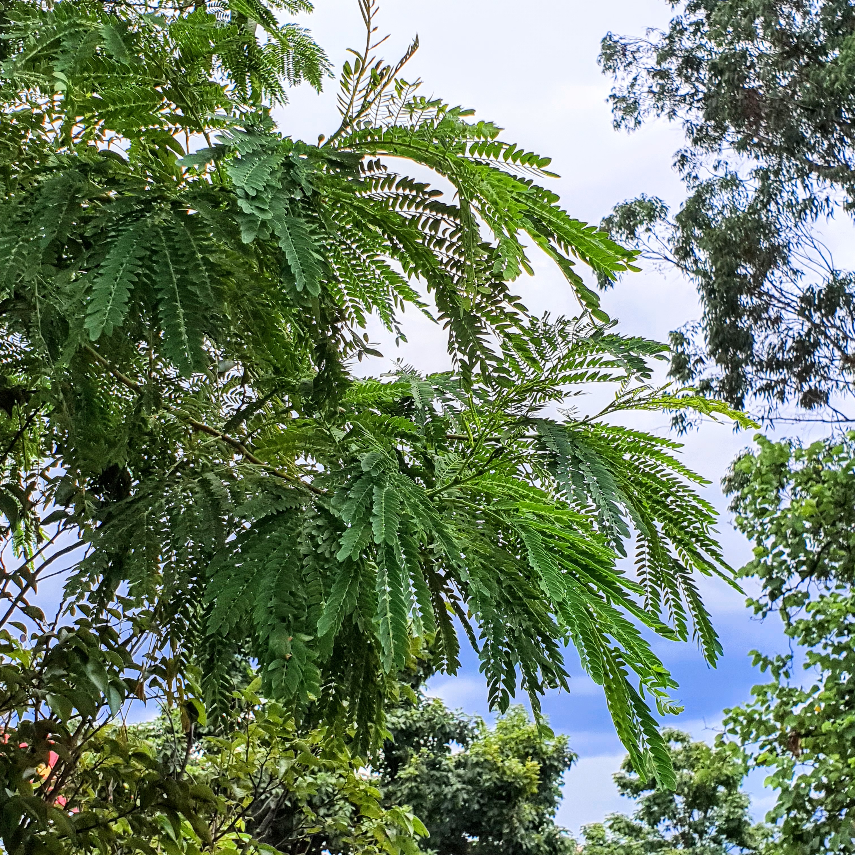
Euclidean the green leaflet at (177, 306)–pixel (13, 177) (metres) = 0.3
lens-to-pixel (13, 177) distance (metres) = 1.3
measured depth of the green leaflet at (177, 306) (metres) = 1.1
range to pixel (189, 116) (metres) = 1.3
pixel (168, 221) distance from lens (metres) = 1.2
